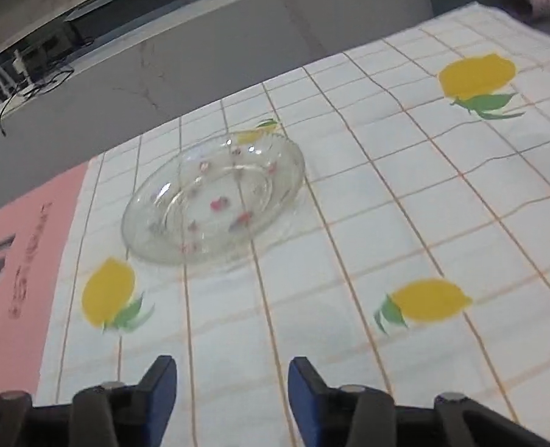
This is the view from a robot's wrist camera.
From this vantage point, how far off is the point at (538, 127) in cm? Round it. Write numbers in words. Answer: Thirty centimetres.
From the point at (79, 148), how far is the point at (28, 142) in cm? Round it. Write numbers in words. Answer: Nineteen centimetres.
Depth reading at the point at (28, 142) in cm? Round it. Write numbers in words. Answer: One hundred forty-three centimetres.
